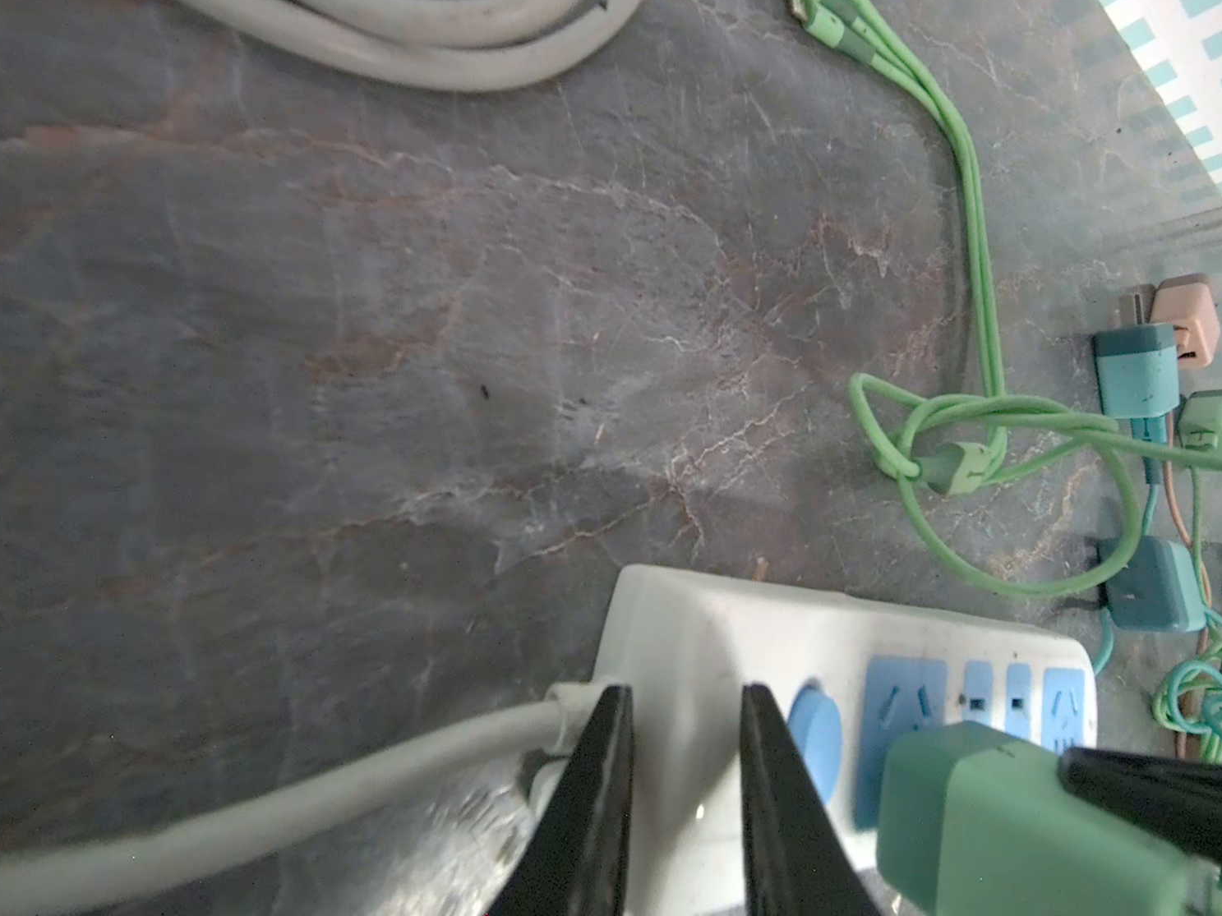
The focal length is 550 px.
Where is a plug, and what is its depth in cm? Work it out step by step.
Pixel: (1185, 301)
Endpoints: (1174, 277), (1196, 368)
Apparent size = √((1196 - 1174)² + (368 - 277)²) = 94 px
Physical size ≈ 5.8 cm
Depth = focal length × physical size / apparent size = 550 × 5.8 / 94 = 33.9 cm
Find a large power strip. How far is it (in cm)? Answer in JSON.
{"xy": [698, 637], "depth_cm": 9.7}
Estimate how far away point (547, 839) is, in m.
0.064
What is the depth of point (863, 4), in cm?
18.0
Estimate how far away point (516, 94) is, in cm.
11.5
